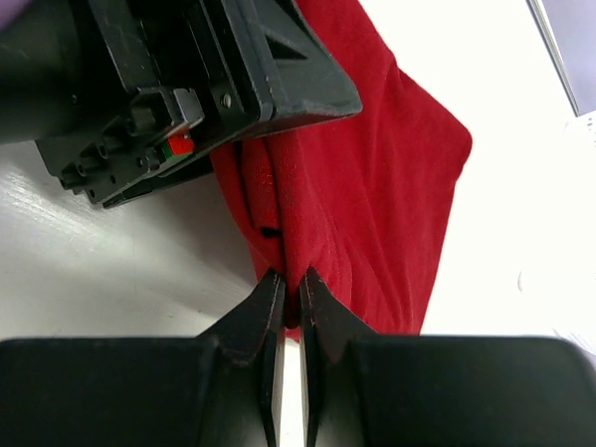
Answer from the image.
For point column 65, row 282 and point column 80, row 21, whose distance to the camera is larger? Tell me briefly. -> Point column 65, row 282, I'd say.
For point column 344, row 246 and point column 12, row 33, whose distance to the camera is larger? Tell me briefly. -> Point column 344, row 246, I'd say.
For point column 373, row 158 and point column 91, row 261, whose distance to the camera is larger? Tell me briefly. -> Point column 373, row 158, I'd say.
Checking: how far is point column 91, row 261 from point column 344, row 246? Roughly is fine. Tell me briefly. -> About 14 centimetres, straight-line.
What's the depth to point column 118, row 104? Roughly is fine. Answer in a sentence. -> I'd estimate 10 centimetres.
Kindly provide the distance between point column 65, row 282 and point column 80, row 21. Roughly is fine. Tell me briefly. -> About 13 centimetres.
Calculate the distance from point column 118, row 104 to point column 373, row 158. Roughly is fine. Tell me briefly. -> approx 18 centimetres
